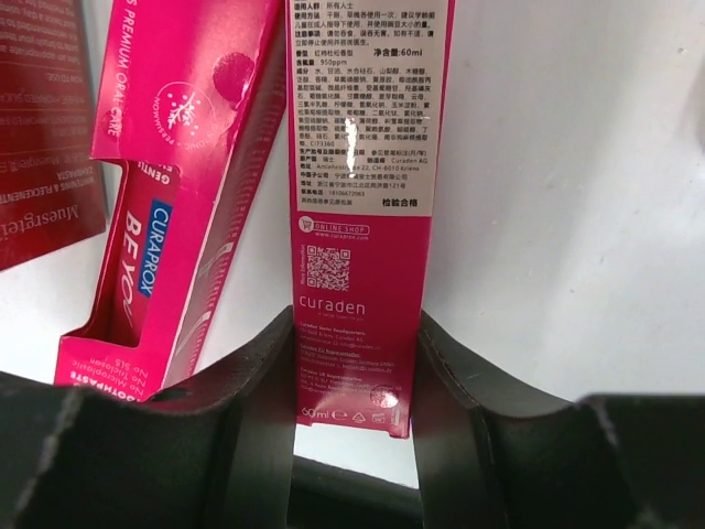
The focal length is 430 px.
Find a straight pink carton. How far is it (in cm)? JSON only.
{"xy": [368, 60], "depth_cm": 9.4}
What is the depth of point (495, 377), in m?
0.087
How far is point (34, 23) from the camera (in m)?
0.118
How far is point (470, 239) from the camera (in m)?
0.140
